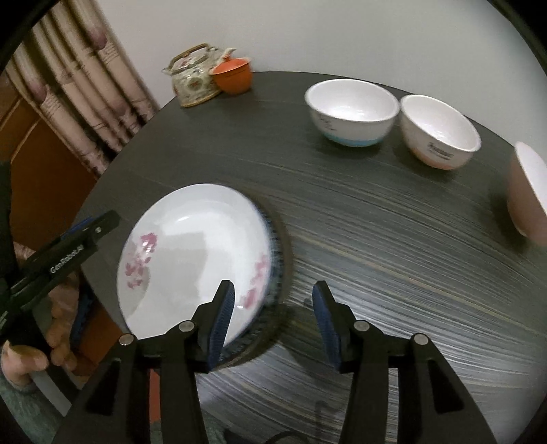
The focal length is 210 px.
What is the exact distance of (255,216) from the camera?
0.19 m

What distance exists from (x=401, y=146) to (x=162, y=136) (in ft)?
1.43

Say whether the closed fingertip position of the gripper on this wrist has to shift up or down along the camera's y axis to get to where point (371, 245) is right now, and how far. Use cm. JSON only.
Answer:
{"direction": "up", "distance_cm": 2.5}

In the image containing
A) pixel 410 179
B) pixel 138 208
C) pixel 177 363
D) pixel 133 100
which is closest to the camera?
pixel 177 363

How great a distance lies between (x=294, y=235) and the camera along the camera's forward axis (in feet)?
0.68

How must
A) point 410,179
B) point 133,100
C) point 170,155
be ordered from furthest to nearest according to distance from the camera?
point 133,100 → point 170,155 → point 410,179

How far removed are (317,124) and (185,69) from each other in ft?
1.14

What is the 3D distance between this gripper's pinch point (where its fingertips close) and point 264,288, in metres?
0.03

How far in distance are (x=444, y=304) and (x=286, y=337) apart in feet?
0.50

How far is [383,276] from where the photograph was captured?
17.1 centimetres

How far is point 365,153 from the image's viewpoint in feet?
0.78

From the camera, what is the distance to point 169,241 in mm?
217

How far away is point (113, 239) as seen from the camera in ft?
0.86

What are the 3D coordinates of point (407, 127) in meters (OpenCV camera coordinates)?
(0.158, -0.125, 0.191)

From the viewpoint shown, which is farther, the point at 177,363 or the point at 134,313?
the point at 134,313

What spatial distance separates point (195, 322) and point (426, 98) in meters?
0.35

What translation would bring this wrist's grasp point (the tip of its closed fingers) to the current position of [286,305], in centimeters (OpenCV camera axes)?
(1.0, 2.7, 4.9)

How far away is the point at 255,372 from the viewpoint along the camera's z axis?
0.511ft

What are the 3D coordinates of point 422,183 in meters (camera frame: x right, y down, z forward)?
(0.178, -0.059, 0.203)

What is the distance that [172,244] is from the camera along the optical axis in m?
0.22

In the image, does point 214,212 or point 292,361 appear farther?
point 214,212

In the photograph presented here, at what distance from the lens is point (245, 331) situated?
5.78 inches

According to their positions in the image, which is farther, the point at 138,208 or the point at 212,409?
the point at 138,208

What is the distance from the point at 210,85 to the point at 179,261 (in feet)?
1.29

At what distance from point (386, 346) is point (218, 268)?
0.17 m

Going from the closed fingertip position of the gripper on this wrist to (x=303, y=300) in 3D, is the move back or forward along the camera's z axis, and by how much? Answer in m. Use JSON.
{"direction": "forward", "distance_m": 0.048}

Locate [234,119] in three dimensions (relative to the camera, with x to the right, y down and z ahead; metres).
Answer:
(-0.068, -0.198, 0.327)
